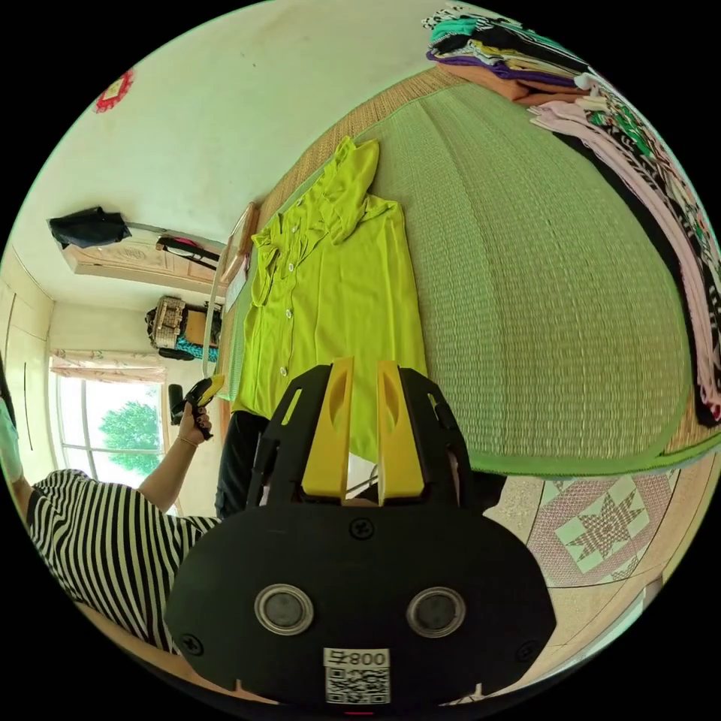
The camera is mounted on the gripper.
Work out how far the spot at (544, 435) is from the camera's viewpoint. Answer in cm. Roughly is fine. Roughly 16 cm from the viewpoint.
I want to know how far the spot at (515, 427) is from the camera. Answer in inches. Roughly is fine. Around 7 in.
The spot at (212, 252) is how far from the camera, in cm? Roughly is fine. 134 cm or so.
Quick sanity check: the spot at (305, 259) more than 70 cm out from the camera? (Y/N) N
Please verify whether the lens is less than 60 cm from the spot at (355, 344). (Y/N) Y
